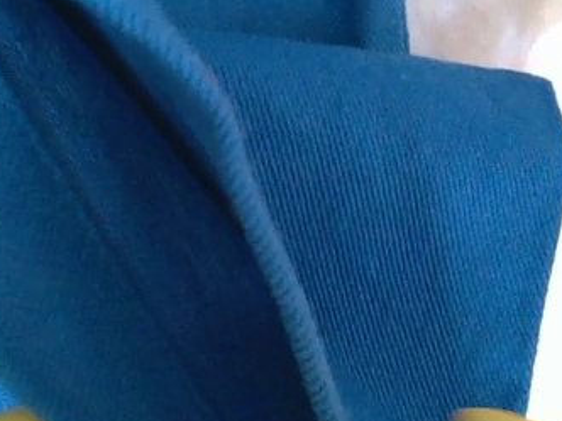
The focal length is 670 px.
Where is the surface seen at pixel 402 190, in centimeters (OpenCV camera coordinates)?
(2.4, -0.4, 13.3)

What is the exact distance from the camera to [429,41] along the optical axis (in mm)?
190

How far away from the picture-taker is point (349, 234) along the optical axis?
129mm

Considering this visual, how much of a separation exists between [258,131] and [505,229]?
0.204 ft

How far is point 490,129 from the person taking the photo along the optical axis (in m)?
0.150

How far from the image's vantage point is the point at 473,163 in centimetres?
14.5

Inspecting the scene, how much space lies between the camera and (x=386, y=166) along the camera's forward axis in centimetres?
13.2

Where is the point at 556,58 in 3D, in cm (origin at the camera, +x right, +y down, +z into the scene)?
(8.8, -4.9, 21.3)

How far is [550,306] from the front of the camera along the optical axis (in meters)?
0.247

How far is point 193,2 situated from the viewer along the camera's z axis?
0.149 m

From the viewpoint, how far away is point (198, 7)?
150mm

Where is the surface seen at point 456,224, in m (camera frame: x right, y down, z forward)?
(0.037, 0.003, 0.141)

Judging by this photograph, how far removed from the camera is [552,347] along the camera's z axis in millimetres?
255
